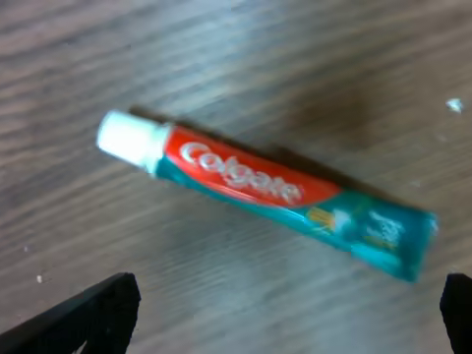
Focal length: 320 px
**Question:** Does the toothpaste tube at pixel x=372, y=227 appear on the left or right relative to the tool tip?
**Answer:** right

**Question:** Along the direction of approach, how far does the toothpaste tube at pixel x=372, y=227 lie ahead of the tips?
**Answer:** 4.2 cm

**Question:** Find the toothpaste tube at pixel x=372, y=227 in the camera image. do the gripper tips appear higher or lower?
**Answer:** lower

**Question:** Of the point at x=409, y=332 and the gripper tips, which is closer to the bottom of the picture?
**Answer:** the point at x=409, y=332

